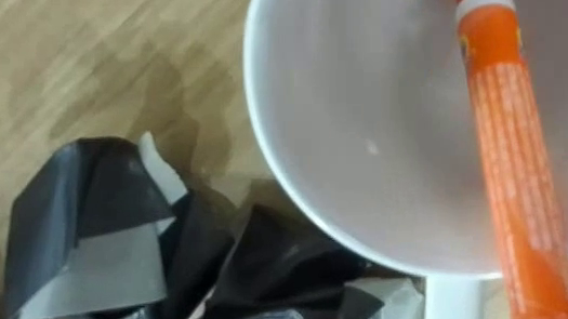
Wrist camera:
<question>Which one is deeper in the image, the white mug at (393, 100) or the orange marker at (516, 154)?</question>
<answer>The white mug</answer>
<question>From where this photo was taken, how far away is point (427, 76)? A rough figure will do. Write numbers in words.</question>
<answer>Twenty-two centimetres</answer>
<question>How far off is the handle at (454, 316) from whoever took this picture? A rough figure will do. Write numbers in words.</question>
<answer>Eighteen centimetres</answer>
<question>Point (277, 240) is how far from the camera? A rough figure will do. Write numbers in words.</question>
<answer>Twenty-seven centimetres</answer>
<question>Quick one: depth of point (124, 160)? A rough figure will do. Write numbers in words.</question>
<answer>Twenty-five centimetres</answer>
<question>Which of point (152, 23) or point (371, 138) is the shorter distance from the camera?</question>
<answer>Point (371, 138)</answer>
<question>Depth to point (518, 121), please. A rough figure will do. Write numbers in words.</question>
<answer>Seventeen centimetres</answer>
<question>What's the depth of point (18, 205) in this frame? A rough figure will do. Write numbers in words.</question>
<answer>Twenty-six centimetres</answer>
